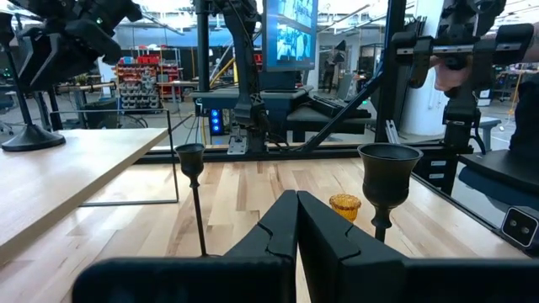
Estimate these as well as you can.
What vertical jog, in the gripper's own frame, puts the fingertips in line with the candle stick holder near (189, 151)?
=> Move 4 centimetres down.
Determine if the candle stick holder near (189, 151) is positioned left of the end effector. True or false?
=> true
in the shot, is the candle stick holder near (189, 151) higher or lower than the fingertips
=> In the shot, the candle stick holder near (189, 151) appears higher than the fingertips.
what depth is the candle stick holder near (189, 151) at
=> That's 28 centimetres.
